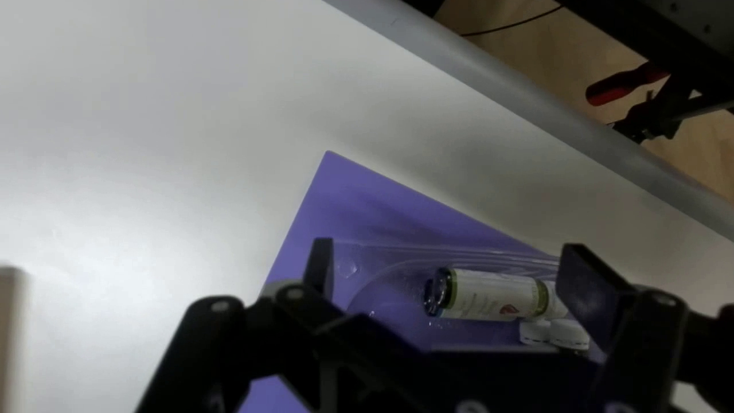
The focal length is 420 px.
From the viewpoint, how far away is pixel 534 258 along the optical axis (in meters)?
0.297

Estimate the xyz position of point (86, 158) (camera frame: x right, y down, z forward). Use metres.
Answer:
(-0.166, -0.030, 0.248)

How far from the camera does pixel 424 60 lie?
0.290m

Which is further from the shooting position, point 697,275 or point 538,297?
point 697,275

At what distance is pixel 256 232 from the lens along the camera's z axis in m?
0.264

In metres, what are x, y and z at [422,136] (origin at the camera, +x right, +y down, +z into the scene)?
(0.037, -0.049, 0.287)

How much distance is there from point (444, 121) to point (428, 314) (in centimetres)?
13.1

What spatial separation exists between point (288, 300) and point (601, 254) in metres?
0.274

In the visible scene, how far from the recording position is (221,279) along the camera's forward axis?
0.850 feet

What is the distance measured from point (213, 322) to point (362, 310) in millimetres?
179

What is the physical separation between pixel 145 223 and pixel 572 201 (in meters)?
0.287

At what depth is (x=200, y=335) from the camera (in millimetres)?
96

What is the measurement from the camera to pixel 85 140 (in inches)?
9.79

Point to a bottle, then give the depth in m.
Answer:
(487,294), 0.242 m

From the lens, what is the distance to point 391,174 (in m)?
0.282

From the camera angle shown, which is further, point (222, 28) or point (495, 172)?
point (495, 172)

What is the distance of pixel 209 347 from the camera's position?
92 mm
